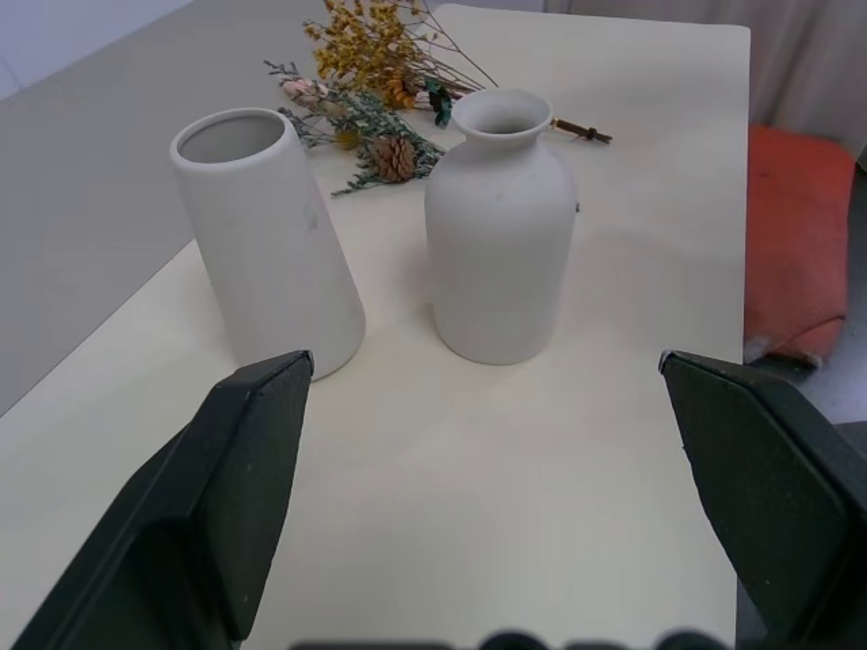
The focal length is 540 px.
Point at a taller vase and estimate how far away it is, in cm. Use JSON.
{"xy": [501, 199], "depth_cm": 24.1}
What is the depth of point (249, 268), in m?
0.256
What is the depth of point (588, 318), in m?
0.324
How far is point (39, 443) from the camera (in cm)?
29.8
